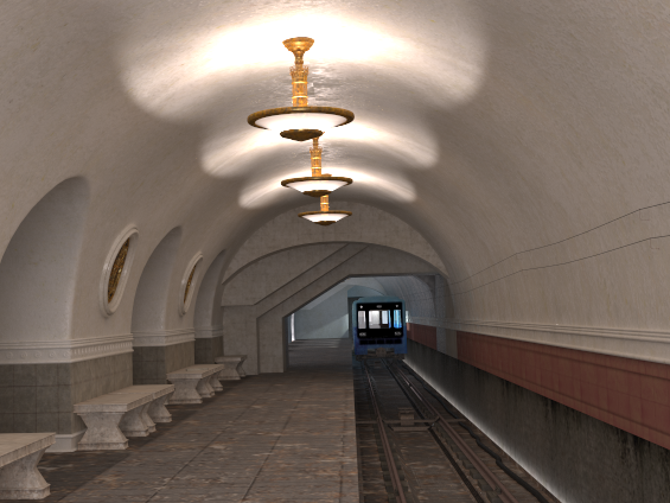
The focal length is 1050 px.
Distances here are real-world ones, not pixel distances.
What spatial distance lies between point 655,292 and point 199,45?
4400 millimetres

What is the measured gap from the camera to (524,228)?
13.1 meters

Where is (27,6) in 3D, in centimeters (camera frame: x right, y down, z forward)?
(-197, -157, 661)

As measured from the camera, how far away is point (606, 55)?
23.0 feet

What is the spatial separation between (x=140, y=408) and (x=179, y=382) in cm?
474

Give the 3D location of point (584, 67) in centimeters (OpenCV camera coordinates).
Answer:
(176, -131, 751)

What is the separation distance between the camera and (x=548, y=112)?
9.02 metres

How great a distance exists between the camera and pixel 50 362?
1154 cm

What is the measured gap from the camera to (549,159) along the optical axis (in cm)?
1010

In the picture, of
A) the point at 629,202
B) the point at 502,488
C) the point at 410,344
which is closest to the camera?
the point at 629,202

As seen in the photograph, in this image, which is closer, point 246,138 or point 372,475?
point 246,138

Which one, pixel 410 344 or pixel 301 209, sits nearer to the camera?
pixel 301 209

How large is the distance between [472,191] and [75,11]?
8466 millimetres

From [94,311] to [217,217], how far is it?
6238 millimetres

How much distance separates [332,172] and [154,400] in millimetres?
7062

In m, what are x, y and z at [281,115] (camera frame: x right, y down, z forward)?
(-0.48, -1.23, 9.47)

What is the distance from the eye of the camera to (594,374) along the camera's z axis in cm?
1095

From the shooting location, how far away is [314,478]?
9.27 metres

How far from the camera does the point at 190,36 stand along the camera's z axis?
893cm

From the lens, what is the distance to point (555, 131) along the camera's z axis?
928 centimetres

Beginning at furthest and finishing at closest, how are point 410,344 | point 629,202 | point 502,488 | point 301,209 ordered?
1. point 410,344
2. point 301,209
3. point 502,488
4. point 629,202

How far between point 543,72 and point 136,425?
707 cm

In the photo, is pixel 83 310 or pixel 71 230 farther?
pixel 83 310
